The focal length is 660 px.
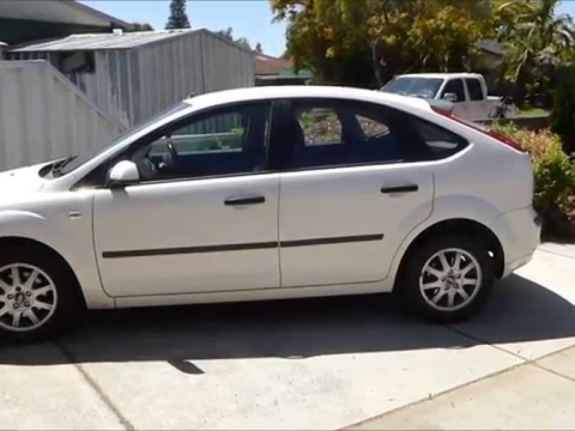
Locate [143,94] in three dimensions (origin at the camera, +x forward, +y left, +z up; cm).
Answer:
(1212, 265, 222)

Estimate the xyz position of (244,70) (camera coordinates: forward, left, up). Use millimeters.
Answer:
(13813, 906, 3012)

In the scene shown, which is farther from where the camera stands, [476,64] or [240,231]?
[476,64]

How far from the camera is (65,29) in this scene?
49.9 feet

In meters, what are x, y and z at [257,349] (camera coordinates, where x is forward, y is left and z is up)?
(4.12, 0.19, -0.83)

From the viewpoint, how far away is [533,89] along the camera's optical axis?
25.4 metres

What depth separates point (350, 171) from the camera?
4215 mm

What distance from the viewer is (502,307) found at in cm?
476

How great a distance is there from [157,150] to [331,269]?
1.35m

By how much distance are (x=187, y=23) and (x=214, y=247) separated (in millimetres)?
44722

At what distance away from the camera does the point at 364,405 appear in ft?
11.3

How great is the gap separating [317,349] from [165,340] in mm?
981

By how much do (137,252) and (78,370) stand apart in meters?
0.77

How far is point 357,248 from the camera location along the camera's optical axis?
424cm

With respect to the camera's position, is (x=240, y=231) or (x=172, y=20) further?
(x=172, y=20)

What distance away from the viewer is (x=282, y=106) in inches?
170

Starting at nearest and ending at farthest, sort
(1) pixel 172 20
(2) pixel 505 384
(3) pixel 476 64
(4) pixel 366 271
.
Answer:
(2) pixel 505 384
(4) pixel 366 271
(3) pixel 476 64
(1) pixel 172 20

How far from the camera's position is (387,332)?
4.36m

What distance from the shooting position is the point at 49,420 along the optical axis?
10.8ft

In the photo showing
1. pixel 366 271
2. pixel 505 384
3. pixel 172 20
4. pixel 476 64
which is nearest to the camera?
pixel 505 384

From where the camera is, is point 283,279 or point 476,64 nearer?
point 283,279

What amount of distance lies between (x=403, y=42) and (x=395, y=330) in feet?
75.1

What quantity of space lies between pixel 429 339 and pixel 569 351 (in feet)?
2.66
